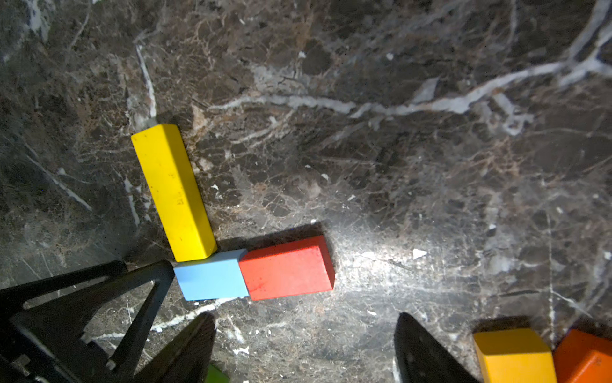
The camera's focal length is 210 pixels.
Q1. How much farther forward along the gripper's pointing direction is the red-orange block at x=287, y=268 than the fingertips? (Unit: cm)
A1. The forward offset of the red-orange block at x=287, y=268 from the gripper's fingertips along the approach axis is 4.1 centimetres.

Q2. How far sideways must you move the gripper to be aligned with the red-orange block at x=287, y=268? (Unit: cm)
A2. The lateral offset of the red-orange block at x=287, y=268 from the gripper fingertips is 1.1 centimetres to the left.

